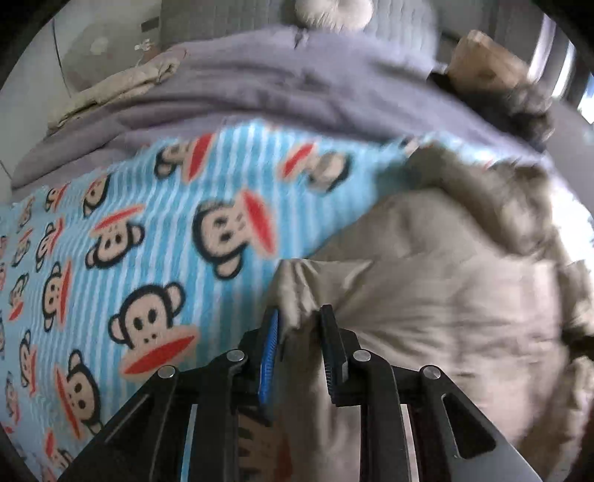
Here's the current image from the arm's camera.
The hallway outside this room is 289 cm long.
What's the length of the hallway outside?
289 cm
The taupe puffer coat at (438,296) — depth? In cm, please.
12.3cm
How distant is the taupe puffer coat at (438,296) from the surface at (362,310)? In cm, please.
5.2cm
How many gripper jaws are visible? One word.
Two
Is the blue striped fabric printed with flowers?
No, it's printed with cartoon monkey faces.
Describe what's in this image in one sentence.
Two black gripper jaws reach toward a rumpled grey-beige garment or cloth lying on a bed, next to blue striped fabric printed with cartoon monkey faces and a grey-purple cover behind.
